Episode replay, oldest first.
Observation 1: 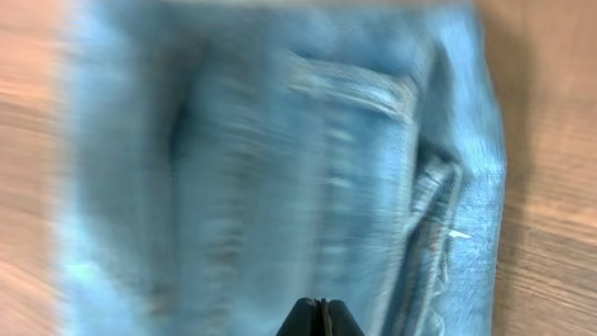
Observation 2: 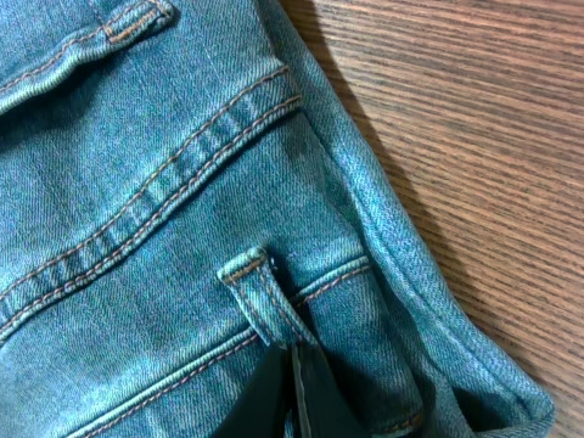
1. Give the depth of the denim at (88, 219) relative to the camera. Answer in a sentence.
The camera is separated from the denim at (88, 219) by 119 millimetres.
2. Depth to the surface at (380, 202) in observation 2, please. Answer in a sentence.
The depth of the surface at (380, 202) in observation 2 is 95 millimetres.
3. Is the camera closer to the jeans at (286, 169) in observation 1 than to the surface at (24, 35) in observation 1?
yes
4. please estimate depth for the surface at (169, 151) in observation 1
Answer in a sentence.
Measured from the camera, the surface at (169, 151) in observation 1 is 260 millimetres away.
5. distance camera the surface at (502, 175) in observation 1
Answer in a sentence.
From the lens, the surface at (502, 175) in observation 1 is about 174 millimetres away.
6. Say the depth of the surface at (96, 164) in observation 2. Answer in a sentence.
The range from the camera to the surface at (96, 164) in observation 2 is 120 millimetres.
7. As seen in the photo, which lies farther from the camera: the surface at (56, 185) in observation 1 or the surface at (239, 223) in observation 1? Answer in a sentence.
In terms of distance to the camera, between the surface at (56, 185) in observation 1 and the surface at (239, 223) in observation 1 the larger belongs to the surface at (56, 185) in observation 1.
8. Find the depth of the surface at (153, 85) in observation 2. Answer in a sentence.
The camera is separated from the surface at (153, 85) in observation 2 by 113 millimetres.
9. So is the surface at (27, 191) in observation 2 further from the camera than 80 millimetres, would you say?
yes
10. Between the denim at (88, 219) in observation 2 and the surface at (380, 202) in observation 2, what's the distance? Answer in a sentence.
The Euclidean distance from the denim at (88, 219) in observation 2 to the surface at (380, 202) in observation 2 measures 86 millimetres.
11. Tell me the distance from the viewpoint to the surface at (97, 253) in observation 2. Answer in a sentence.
From the look of it, the surface at (97, 253) in observation 2 is 116 millimetres from the camera.
